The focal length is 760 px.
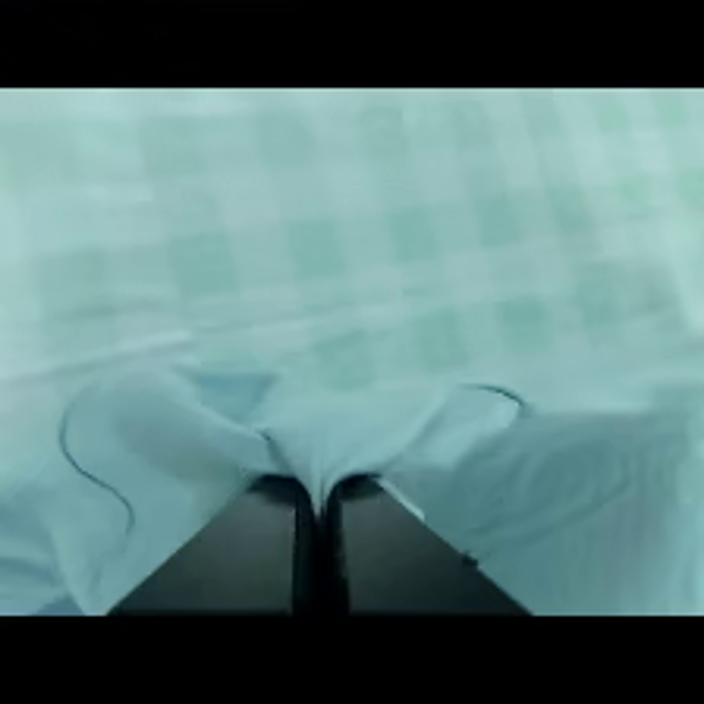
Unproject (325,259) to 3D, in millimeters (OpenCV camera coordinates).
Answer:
(-2, -68, 490)

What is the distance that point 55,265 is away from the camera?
416mm

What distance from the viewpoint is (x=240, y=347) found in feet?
1.496

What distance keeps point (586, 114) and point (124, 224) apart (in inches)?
15.47

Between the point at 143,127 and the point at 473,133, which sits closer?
the point at 143,127

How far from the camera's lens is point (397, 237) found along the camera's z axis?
517 millimetres

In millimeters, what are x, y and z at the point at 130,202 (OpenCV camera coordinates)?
(-115, -94, 440)

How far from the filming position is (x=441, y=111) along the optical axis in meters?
0.550

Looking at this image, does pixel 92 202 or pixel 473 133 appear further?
pixel 473 133

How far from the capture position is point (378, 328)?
0.500m

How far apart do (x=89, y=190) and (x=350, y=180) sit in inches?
6.73

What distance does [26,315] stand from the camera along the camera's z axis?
1.332 ft

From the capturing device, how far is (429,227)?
52.9 cm

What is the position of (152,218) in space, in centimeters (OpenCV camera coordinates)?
(-10.3, -8.6, 44.4)

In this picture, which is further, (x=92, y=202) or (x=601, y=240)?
(x=601, y=240)

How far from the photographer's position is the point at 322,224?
0.493 metres

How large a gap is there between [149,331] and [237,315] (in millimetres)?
55

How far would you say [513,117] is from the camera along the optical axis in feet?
1.901

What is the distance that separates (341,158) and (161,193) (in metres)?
0.127

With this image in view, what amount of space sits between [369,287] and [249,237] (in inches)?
3.42

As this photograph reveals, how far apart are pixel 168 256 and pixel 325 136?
141 millimetres
